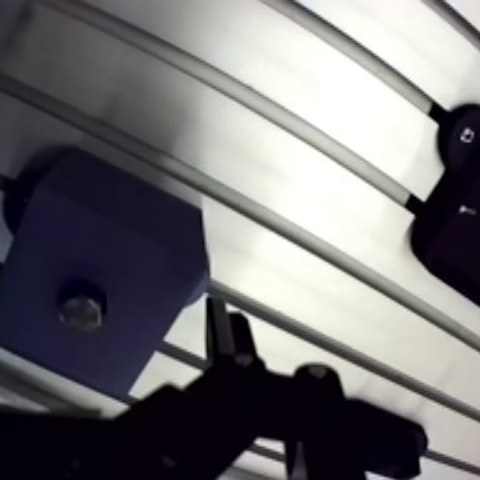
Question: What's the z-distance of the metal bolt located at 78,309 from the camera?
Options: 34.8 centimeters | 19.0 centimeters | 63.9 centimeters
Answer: 19.0 centimeters

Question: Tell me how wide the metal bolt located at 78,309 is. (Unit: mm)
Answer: 17 millimeters

